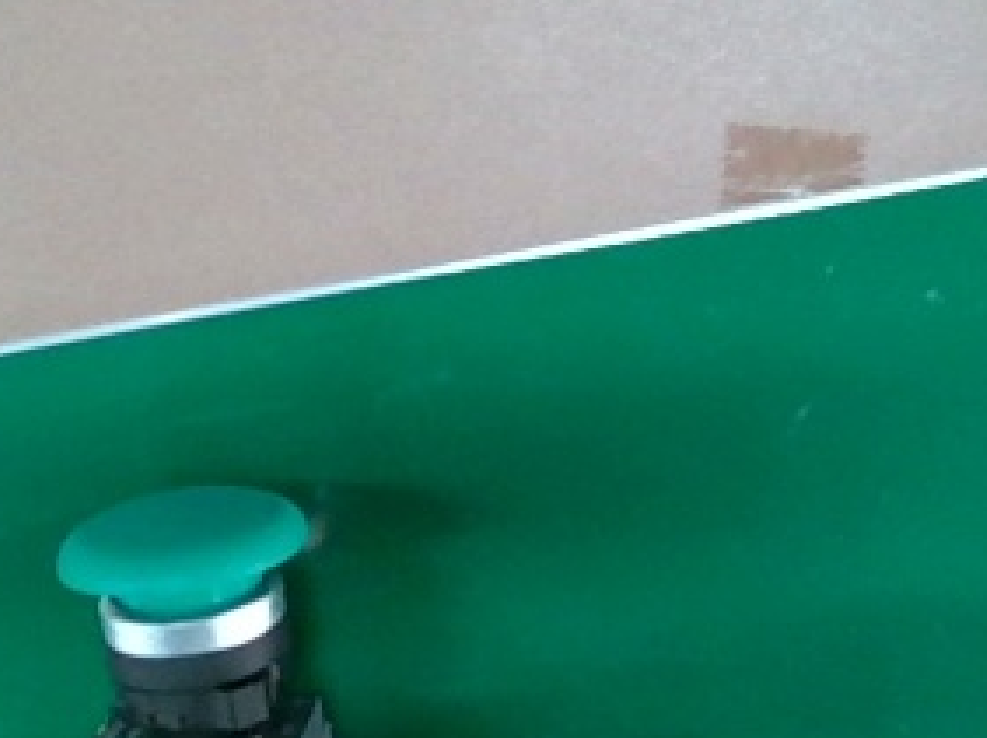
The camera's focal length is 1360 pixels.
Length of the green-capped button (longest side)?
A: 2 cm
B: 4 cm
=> B: 4 cm
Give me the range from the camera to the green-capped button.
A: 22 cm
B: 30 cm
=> A: 22 cm
